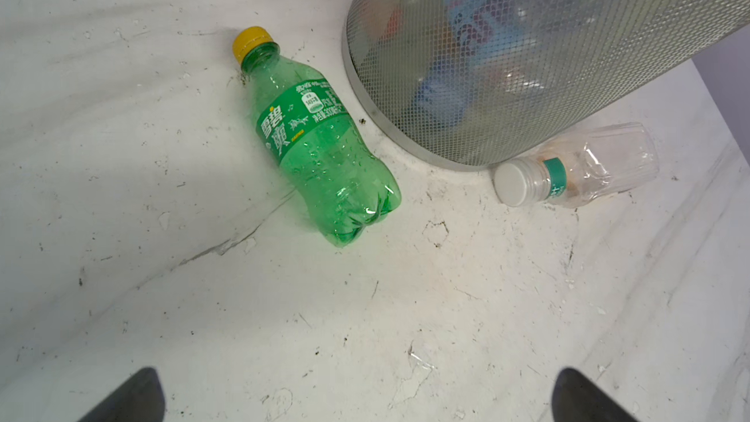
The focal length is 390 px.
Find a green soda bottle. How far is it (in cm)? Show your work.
Position in the image: (346, 185)
Edges: (238, 35), (370, 223)
Apparent size = √((370 - 238)² + (223 - 35)²) = 230 px
Actual size ≈ 15.7 cm
Distance = focal length · actual size / apparent size = 390 · 15.7 / 230 = 26.6 cm
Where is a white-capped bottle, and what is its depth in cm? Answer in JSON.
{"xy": [591, 164], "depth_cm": 35.3}
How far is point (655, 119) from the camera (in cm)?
51.2
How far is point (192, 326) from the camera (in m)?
0.234
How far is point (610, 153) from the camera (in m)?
0.360
